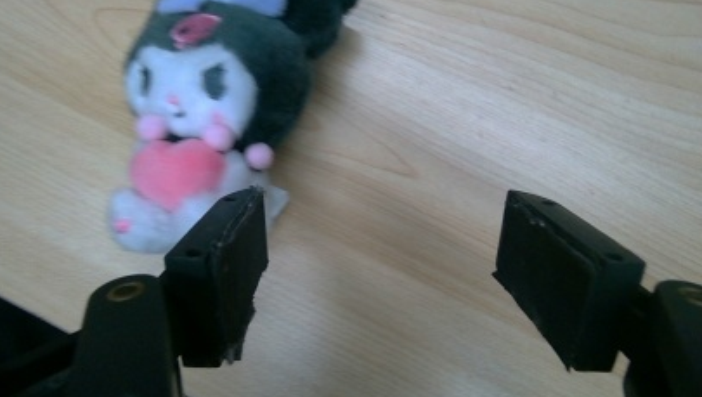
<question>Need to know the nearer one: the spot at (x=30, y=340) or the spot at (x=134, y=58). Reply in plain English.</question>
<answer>Depth-wise, of the spot at (x=30, y=340) and the spot at (x=134, y=58), the nearer is the spot at (x=134, y=58).</answer>
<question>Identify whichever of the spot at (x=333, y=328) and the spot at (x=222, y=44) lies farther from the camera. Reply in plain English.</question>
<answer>As for the spot at (x=333, y=328) and the spot at (x=222, y=44), the farther away is the spot at (x=333, y=328).</answer>
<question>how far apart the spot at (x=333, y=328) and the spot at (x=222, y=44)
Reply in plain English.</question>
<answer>The straight-line distance between the spot at (x=333, y=328) and the spot at (x=222, y=44) is 4.8 inches.</answer>
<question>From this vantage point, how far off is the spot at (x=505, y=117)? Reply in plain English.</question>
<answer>From the viewpoint of this photo, the spot at (x=505, y=117) is 6.8 inches away.</answer>
